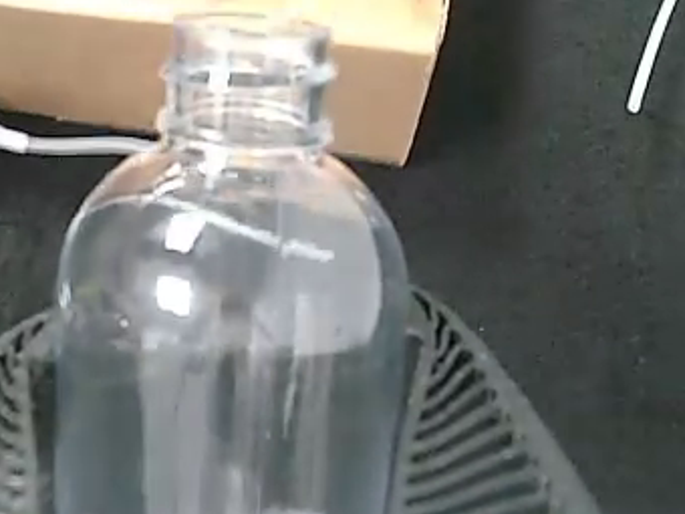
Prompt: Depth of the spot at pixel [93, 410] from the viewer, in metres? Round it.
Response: The spot at pixel [93, 410] sits about 0.13 m away.

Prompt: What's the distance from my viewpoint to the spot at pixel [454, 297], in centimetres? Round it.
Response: About 24 cm from the camera.

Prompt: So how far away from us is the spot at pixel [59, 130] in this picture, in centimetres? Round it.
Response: Close to 25 cm.

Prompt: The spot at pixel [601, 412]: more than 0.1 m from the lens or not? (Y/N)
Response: Y.

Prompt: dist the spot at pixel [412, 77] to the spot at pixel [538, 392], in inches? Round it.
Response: I get 3 in.

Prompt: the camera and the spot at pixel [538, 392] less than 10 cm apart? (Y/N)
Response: N.

